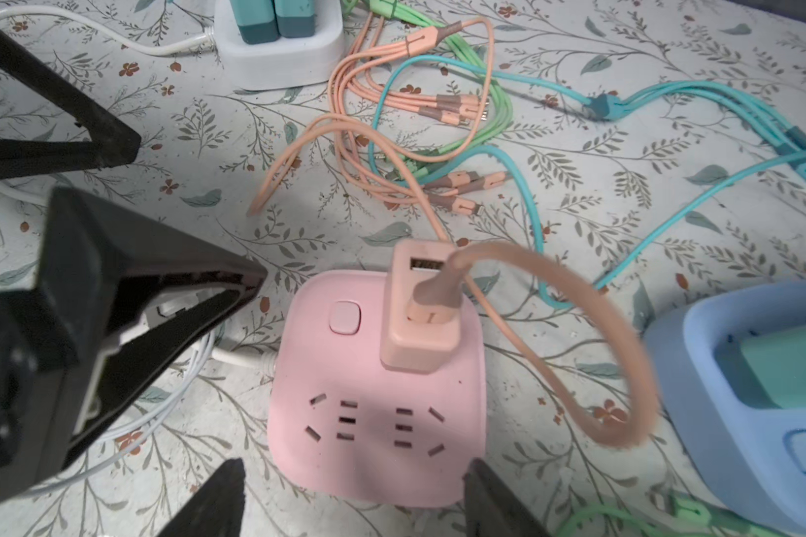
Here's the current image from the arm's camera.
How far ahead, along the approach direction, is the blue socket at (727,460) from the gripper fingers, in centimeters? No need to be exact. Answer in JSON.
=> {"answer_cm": 4}
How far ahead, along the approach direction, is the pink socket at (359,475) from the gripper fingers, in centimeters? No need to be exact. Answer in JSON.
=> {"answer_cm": 3}
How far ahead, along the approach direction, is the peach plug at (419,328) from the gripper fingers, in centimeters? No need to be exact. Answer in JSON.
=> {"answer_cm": 3}
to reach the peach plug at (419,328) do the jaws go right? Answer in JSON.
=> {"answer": true}
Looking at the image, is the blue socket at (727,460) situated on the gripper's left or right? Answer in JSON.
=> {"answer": "right"}
